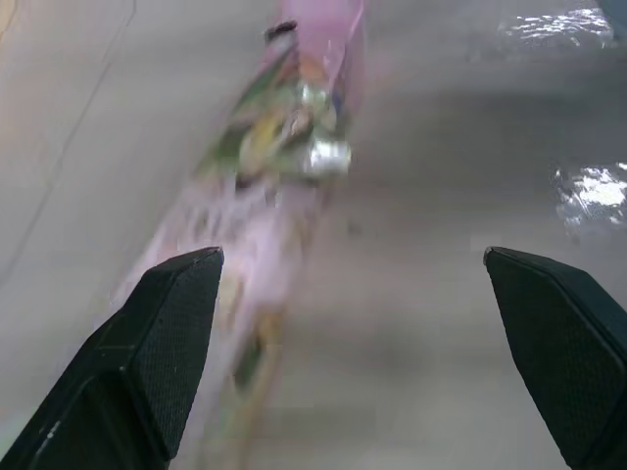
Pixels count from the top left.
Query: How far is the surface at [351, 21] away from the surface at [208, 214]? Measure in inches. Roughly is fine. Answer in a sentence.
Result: In the real scene, the surface at [351, 21] and the surface at [208, 214] are separated by 5 inches, point to point.
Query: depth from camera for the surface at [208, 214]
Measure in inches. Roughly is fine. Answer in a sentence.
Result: The surface at [208, 214] is at a depth of 6 inches.
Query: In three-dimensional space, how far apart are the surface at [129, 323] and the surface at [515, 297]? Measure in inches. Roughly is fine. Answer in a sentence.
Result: As the crow flies, the surface at [129, 323] to the surface at [515, 297] is 3 inches.
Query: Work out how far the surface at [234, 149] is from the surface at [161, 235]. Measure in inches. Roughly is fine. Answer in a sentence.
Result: The surface at [234, 149] and the surface at [161, 235] are 2 inches apart.
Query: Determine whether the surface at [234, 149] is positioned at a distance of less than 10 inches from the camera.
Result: Yes
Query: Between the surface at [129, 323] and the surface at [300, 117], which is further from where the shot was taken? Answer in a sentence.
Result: For the surface at [300, 117] versus the surface at [129, 323], the deeper object is the surface at [300, 117].
